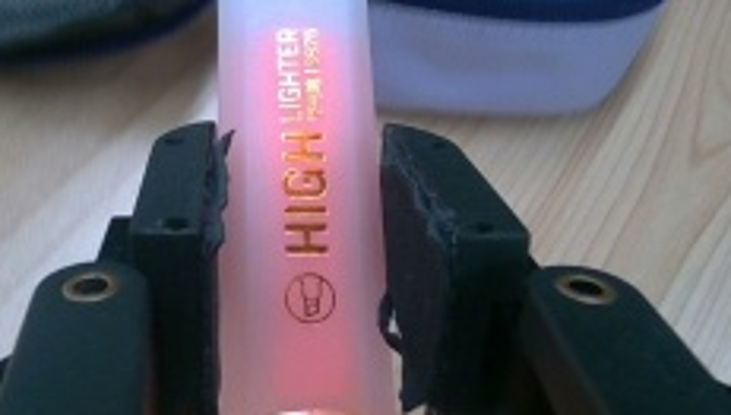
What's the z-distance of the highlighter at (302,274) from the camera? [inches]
~3.7 inches
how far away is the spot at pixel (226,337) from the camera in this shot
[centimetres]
~9.1 centimetres
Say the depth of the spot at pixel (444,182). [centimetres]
~9.1 centimetres
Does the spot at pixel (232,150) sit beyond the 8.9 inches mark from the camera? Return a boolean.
false
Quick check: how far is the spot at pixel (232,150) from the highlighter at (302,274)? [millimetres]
~21 millimetres
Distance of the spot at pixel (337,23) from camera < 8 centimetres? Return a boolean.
false
